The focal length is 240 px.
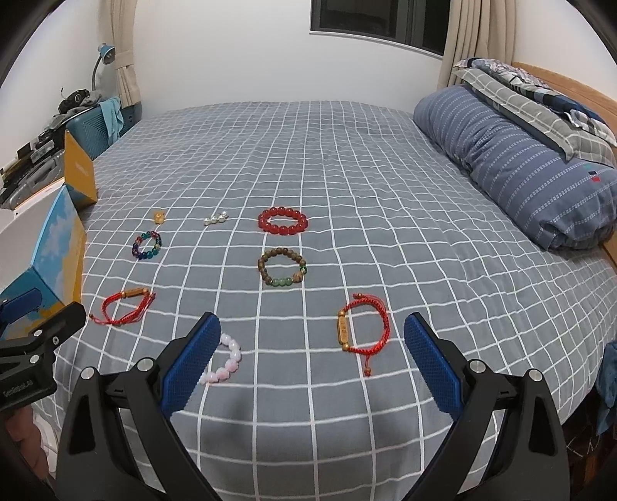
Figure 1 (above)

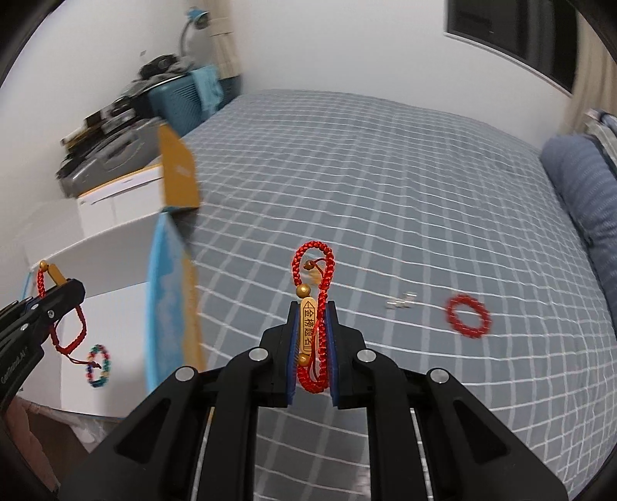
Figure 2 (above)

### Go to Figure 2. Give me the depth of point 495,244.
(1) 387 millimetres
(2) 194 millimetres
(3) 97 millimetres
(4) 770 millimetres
1

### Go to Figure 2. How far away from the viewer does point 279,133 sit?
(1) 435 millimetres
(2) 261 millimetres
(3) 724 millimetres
3

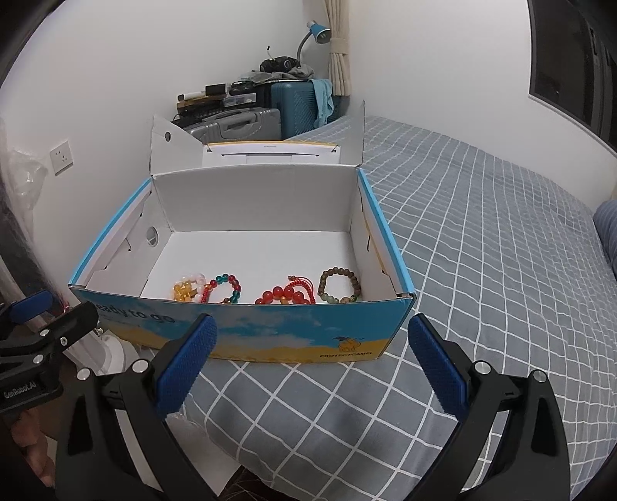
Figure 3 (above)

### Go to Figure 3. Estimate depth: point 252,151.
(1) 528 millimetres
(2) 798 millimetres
1

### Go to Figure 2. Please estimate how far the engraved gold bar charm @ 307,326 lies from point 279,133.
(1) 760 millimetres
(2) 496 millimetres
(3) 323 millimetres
1

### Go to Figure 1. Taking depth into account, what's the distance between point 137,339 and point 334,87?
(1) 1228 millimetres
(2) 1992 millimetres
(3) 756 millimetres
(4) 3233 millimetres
1

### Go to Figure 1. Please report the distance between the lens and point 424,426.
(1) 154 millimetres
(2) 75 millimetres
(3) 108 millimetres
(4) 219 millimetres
1

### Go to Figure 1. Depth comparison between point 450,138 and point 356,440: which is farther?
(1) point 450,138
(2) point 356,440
1

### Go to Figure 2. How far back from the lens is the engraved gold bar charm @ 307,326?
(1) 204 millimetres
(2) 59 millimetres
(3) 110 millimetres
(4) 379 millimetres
3

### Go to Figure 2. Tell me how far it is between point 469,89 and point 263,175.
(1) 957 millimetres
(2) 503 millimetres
1

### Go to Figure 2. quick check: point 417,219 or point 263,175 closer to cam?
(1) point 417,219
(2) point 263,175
1

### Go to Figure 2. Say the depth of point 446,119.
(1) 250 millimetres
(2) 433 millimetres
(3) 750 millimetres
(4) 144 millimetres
3

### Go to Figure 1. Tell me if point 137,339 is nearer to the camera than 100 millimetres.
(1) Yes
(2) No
2

